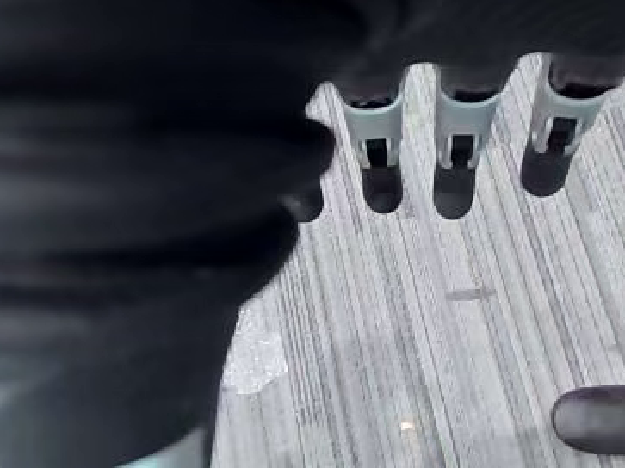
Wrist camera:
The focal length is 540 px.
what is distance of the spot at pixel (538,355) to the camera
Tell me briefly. Close to 562 mm.
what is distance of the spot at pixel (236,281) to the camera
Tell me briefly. Close to 79 mm.
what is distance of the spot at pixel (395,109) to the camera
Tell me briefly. Close to 167 mm.
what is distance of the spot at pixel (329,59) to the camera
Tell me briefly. Close to 65 mm.
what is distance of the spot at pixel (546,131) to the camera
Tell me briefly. Close to 151 mm.
